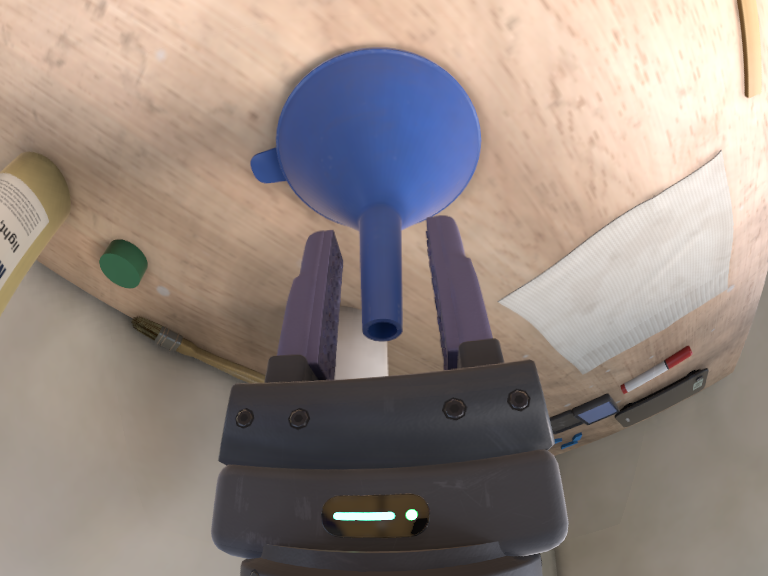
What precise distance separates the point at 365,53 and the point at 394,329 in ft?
0.423

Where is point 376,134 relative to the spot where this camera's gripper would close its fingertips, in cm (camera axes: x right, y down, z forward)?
(-0.3, -4.6, 0.6)

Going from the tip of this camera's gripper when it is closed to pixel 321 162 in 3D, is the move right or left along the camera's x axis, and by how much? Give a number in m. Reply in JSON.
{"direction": "left", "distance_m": 0.027}

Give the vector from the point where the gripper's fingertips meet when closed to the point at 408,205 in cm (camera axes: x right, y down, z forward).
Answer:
(1.1, -1.6, 1.0)

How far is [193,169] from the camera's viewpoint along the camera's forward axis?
190 mm

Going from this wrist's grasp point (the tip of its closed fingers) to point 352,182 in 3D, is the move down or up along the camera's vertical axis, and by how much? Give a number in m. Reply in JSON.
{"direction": "up", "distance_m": 0.025}

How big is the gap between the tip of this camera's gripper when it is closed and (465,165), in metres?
0.078

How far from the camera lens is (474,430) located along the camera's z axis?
6.0 cm

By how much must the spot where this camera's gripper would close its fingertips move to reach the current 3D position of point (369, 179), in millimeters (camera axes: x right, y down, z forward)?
(-5, -25, 5)

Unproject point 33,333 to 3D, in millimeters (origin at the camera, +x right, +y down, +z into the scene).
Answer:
(-336, 44, 212)

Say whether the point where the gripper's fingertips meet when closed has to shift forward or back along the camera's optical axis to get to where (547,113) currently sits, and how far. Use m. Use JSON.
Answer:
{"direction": "forward", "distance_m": 0.039}

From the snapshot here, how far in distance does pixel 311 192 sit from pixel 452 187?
7.2 cm

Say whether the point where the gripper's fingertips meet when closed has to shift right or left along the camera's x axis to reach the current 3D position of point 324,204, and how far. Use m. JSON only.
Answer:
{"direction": "left", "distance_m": 0.028}

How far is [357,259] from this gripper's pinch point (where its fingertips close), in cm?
12.6

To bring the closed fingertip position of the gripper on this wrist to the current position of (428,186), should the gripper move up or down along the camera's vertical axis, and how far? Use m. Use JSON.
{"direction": "up", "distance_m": 0.026}

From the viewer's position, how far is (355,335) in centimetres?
27.3

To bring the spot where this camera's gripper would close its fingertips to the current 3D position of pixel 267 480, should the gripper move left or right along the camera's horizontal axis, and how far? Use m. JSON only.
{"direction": "left", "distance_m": 0.022}

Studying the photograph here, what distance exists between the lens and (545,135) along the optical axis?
17.9cm

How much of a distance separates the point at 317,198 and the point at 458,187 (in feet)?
0.256

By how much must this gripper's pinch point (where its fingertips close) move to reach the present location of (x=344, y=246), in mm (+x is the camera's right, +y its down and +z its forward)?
(-27, -11, 115)
